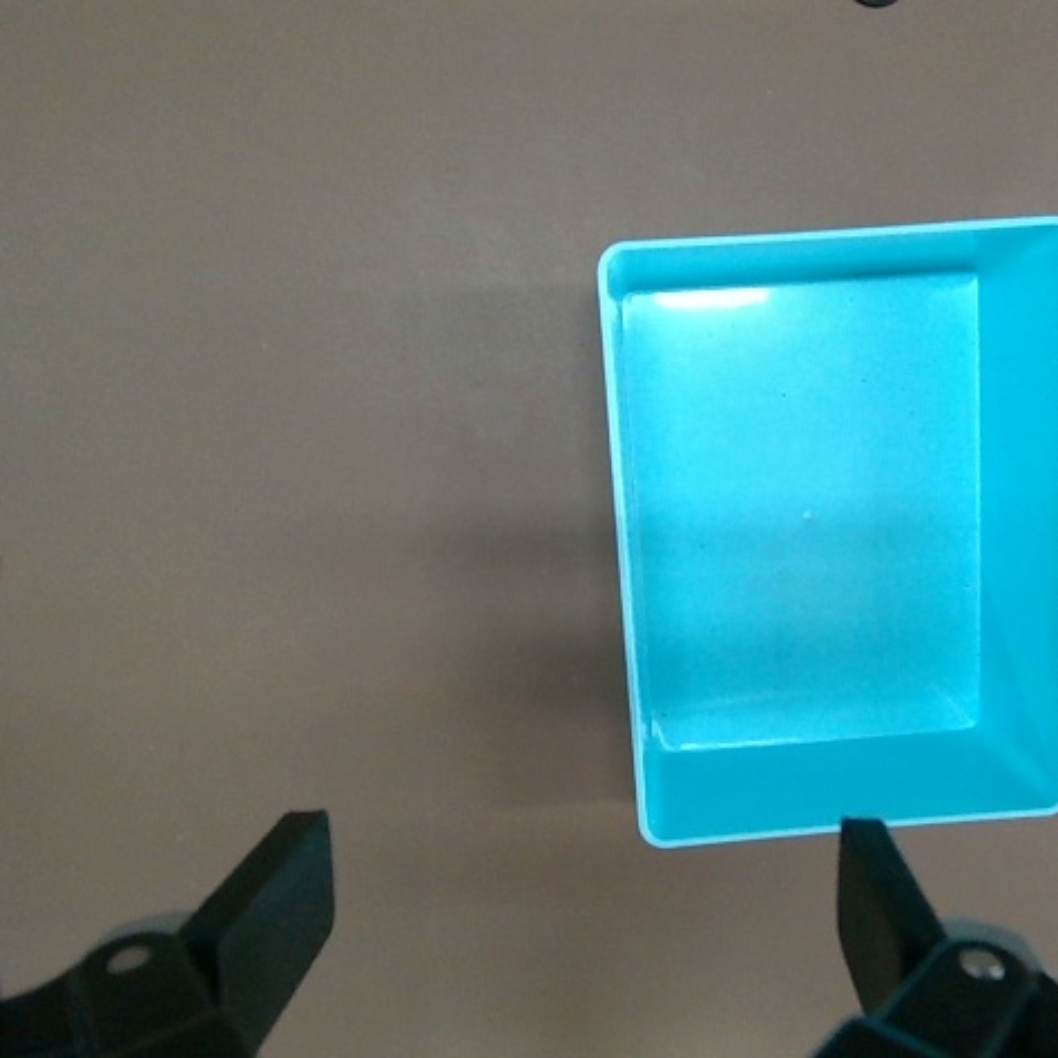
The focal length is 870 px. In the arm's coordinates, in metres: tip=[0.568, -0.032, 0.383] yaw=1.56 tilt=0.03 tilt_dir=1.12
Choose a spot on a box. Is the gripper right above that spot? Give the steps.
Box: pixel (1025, 545)
Where the gripper would land: (612, 543)
Gap right in the image ~ 0.240 m
Gap up in the image ~ 0.003 m
Image right, in the arm's axes = (cos(yaw), sin(yaw)) = (cos(1.56), sin(1.56)) = (0.011, 1.000)
Image up, in the arm's axes = (-sin(yaw), cos(yaw)) = (-1.000, 0.011)
Move = gap right * image right + gap up * image up = 0.240 * (0.011, 1.000) + 0.003 * (-1.000, 0.011) = (0.000, 0.240) m
New position = tip + move = (0.568, -0.032) + (0.000, 0.240) = (0.568, 0.208) m
Distance to move = sqrt(0.000**2 + 0.240**2) = 0.240 m
Lined up (within 0.02 m)? 0.240 >= 0.02, so no
